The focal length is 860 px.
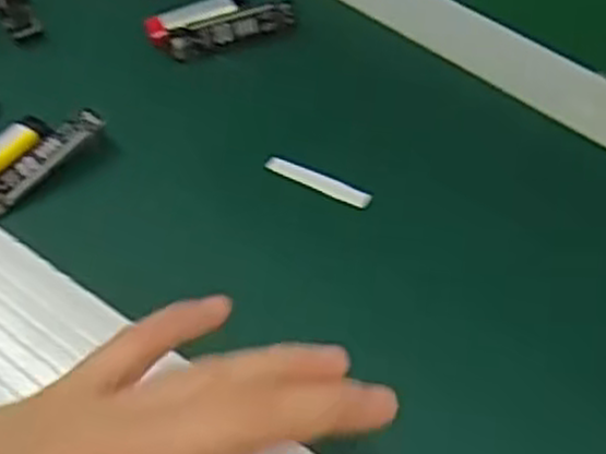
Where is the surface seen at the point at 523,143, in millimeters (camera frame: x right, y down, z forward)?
(108, -41, 421)

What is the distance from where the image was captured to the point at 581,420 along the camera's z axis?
38.7 centimetres

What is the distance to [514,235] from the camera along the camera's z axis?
417 mm

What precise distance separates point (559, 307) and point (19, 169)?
0.258 meters

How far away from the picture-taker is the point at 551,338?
1.320 feet

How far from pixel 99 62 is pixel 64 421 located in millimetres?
250

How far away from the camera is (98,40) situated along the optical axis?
45.3cm

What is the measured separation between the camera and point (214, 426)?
0.235m

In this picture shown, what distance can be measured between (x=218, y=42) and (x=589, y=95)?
186 millimetres

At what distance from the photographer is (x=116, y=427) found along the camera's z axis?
23.4 cm

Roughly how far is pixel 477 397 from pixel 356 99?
0.161 m

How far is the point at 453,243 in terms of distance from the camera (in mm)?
426

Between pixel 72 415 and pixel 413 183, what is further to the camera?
pixel 413 183

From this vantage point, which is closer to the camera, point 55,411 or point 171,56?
point 55,411

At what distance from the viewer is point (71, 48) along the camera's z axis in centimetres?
45.3

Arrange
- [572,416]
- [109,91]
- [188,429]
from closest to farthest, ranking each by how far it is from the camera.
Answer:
[188,429]
[572,416]
[109,91]

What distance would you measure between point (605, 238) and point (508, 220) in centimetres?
4.6

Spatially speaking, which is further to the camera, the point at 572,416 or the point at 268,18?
the point at 268,18

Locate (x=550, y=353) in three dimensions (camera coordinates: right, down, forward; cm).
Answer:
(11.6, 5.9, 40.2)

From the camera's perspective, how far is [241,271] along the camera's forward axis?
1.406ft

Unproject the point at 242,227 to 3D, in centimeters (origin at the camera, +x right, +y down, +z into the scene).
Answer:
(-3.0, 0.0, 43.2)

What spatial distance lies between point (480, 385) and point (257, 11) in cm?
21.8

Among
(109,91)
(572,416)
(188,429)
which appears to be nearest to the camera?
(188,429)
